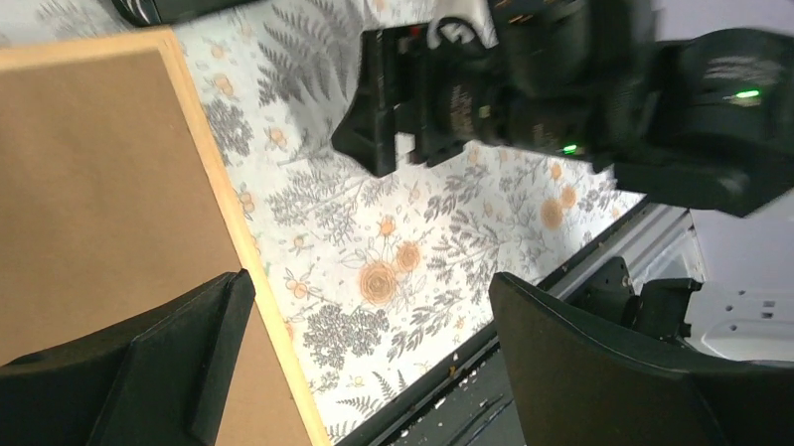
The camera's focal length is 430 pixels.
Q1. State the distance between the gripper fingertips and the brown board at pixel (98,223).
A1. roughly 0.231 m

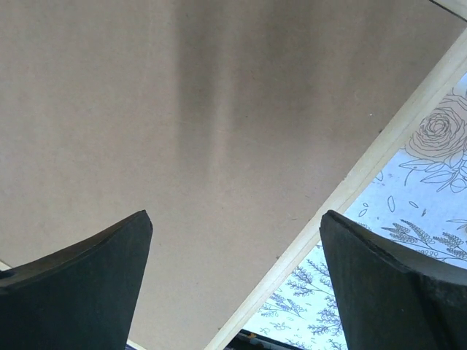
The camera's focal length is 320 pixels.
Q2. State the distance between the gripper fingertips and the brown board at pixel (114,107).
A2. roughly 0.126 m

